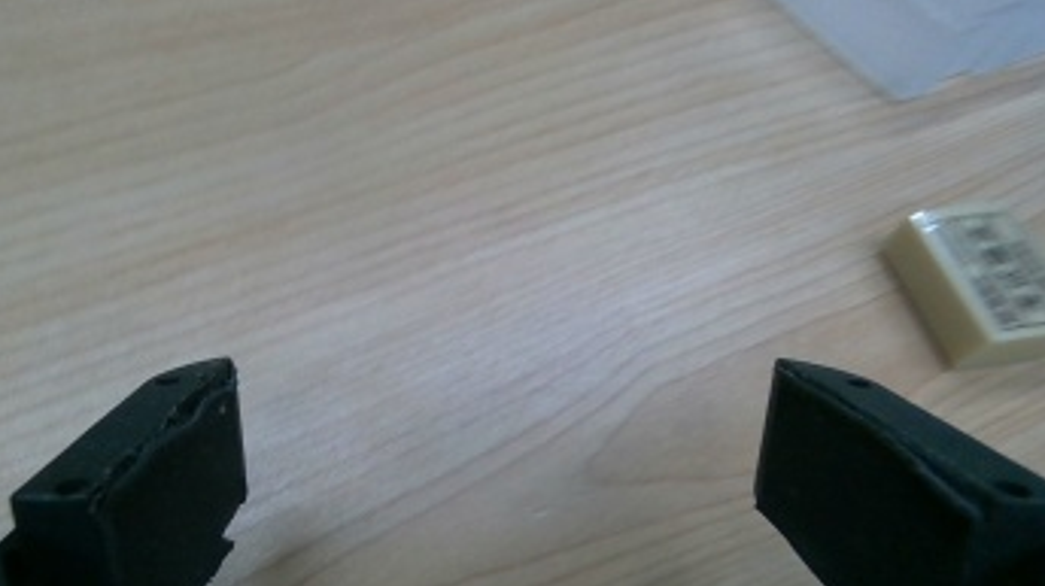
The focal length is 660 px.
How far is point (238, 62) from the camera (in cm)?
17.3
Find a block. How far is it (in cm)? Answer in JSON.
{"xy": [988, 286], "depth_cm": 12.8}
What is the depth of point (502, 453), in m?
0.121
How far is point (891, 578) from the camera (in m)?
0.070
